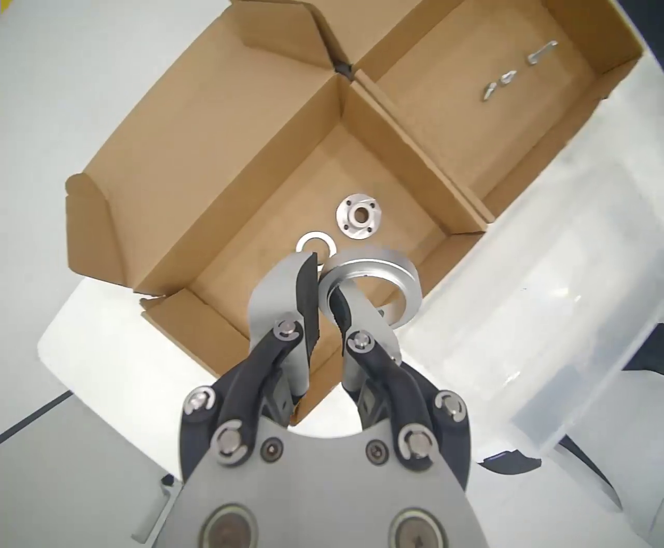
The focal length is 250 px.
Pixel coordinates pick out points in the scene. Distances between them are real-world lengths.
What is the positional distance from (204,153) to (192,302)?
0.176m

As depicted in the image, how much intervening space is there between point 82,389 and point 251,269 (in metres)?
0.306

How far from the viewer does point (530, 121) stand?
0.308 metres

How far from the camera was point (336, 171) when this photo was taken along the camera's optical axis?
12.18 inches

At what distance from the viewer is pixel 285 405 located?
88 mm

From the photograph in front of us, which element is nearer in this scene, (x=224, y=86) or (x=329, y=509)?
(x=329, y=509)

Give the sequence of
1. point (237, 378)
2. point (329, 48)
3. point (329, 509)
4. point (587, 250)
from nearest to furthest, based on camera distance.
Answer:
1. point (329, 509)
2. point (237, 378)
3. point (329, 48)
4. point (587, 250)

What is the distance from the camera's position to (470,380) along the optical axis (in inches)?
13.96

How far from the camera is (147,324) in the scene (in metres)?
0.334

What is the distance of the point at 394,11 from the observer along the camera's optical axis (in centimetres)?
23.1

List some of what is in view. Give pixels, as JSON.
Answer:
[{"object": "large metal ring", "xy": [373, 270]}]

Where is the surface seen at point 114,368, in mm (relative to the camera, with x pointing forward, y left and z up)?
(330, 292, -126)

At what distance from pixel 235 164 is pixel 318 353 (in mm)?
248

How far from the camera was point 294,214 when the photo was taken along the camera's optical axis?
0.315 meters

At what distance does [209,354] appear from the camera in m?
0.272

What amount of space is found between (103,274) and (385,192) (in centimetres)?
33.2

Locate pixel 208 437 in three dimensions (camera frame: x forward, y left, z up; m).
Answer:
(0.064, 0.030, -0.042)

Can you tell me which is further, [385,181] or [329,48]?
[385,181]
